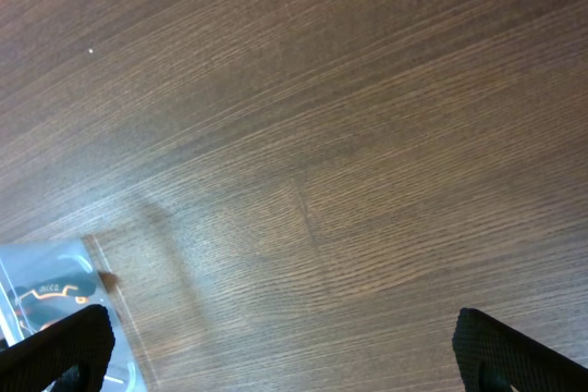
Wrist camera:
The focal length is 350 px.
Lateral shift needed to align the end effector with the container at pixel (12, 286)?

Left by 18.2cm.

how far ahead of the gripper tips is the container at pixel (12, 286) along its axis

11.3cm.

